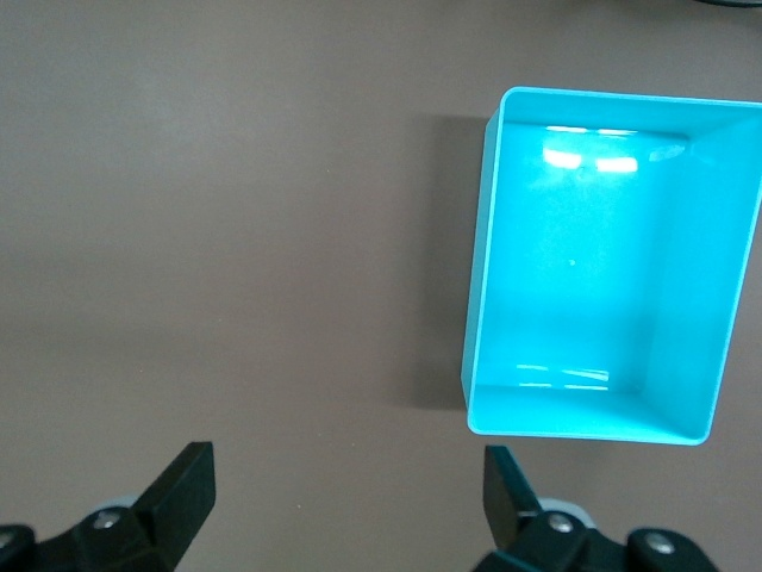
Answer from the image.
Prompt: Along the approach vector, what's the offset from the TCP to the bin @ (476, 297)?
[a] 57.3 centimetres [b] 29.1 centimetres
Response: [b] 29.1 centimetres

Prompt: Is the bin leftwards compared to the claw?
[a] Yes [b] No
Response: [b] No

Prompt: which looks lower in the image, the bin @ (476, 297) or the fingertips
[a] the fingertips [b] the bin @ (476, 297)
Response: [a] the fingertips

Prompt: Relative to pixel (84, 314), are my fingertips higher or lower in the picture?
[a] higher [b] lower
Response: [b] lower

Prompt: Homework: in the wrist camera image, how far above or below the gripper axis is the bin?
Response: up 1.7 centimetres

